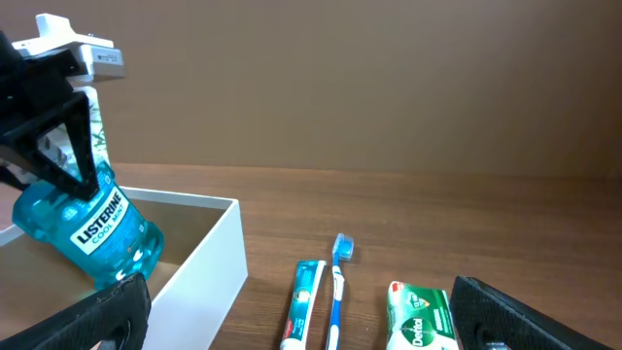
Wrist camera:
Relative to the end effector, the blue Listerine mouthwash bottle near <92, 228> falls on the left.
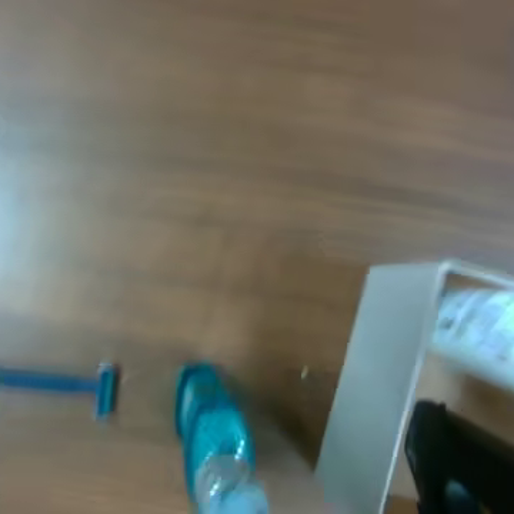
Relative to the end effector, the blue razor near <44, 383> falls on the left.
